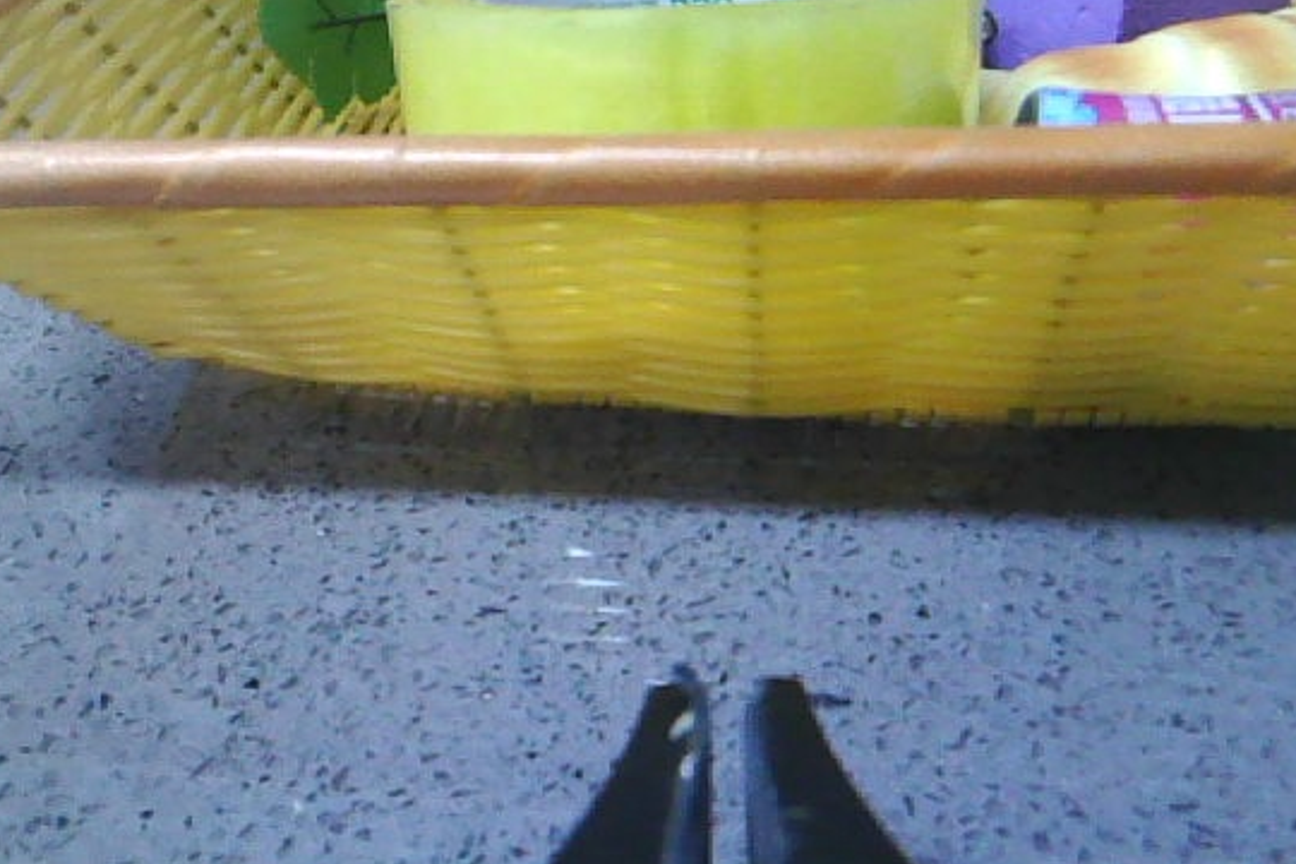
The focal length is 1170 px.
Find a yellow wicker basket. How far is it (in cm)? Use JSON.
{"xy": [138, 171], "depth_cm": 16.3}
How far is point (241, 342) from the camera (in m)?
0.207
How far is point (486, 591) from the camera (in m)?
0.191
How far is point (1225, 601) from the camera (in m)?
0.184
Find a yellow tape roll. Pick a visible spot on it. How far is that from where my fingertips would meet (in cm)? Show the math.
Where the fingertips would meet: at (717, 764), depth ≈ 11.7 cm
Yellow tape roll: at (774, 39), depth ≈ 18.4 cm
Forward = object depth - fingertip depth = 18.4 - 11.7 = 6.7 cm
Right of the fingertips ≈ 0.9 cm
Down from the fingertips ≈ -9.5 cm
Straight-line distance = √(forward² + right² + down²) = √(6.7² + 0.9² + (-9.5)²) = 11.7 cm
